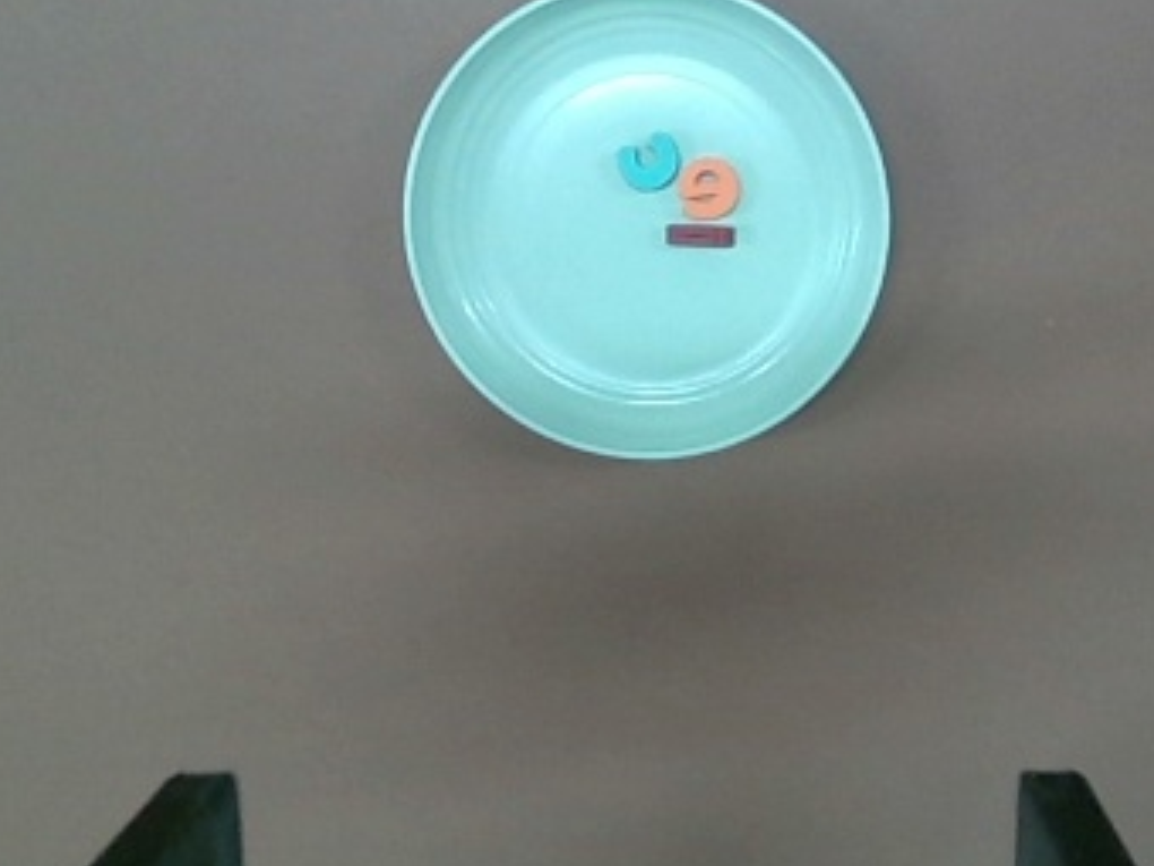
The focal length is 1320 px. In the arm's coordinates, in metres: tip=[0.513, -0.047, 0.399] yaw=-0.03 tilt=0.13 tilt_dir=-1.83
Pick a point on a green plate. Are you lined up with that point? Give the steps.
Green plate: at (534, 293)
Spot straight below the gripper: (719, 250)
Offset right in the image ≈ -0.079 m
Offset up in the image ≈ -0.016 m
Image right, in the arm's axes = (cos(yaw), sin(yaw)) = (cos(-0.03), sin(-0.03)) = (1.000, -0.030)
Image up, in the arm's axes = (-sin(yaw), cos(yaw)) = (0.030, 1.000)
Move = offset right × image right + offset up × image up = -0.079 × (1.000, -0.030) + (-0.016) × (0.030, 1.000) = (-0.079, -0.014) m
Goal = tip + move = (0.513, -0.047) + (-0.079, -0.014) = (0.434, -0.061) m
Distance to move = √((-0.079)² + (-0.014)²) = 0.080 m
Lined up (within 0.02 m)? 0.080 ≥ 0.02, so no
